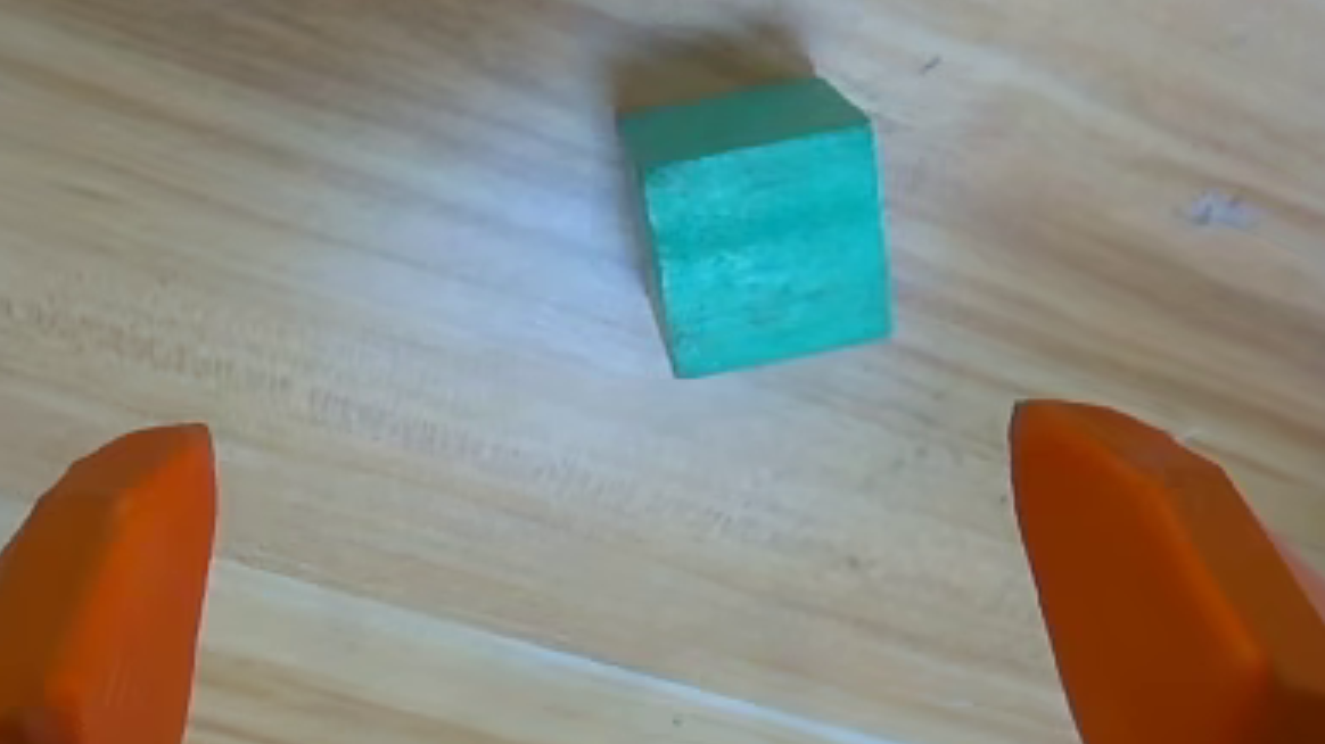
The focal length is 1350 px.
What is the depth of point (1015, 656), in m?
0.321
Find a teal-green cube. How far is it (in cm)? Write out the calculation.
Position in the image: (759, 175)
Edges: (739, 95), (793, 356)
Size in pixels = √((793 - 739)² + (356 - 95)²) = 267 px
Real size ≈ 4.9 cm
Depth = focal length × real size / size in pixels = 1350 × 4.9 / 267 = 24.8 cm
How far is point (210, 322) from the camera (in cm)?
27.7
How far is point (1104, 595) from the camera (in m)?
0.121
